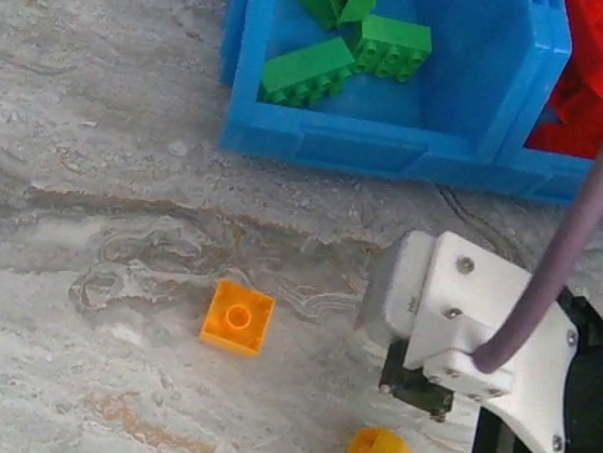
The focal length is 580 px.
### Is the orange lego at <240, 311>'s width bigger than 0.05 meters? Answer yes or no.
no

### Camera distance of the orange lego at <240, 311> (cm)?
Looks like 31 centimeters.

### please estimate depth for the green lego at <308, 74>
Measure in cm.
Somewhere near 34 centimeters.

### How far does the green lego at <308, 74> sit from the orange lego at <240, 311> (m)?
That's roughly 0.15 meters.

